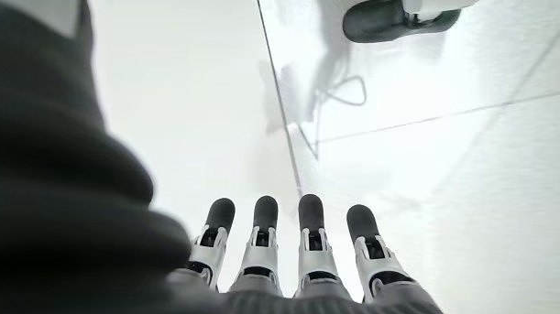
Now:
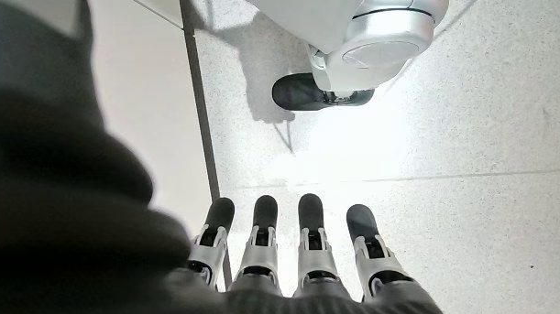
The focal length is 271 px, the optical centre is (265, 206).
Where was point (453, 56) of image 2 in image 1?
out of view
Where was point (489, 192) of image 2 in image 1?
out of view
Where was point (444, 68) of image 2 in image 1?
out of view
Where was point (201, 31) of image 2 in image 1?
out of view
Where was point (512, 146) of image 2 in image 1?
out of view
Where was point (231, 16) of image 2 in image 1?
out of view
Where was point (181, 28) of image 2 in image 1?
out of view
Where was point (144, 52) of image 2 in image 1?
out of view
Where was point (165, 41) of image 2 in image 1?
out of view
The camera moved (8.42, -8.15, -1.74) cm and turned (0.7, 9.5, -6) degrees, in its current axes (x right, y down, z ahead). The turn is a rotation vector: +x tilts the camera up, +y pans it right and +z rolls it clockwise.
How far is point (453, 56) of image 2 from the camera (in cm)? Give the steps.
Same point in image 1: out of view, so can't triangulate
Depth ≈ 46.3 cm
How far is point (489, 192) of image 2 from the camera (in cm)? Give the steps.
Same point in image 1: out of view, so can't triangulate
Depth ≈ 51.6 cm
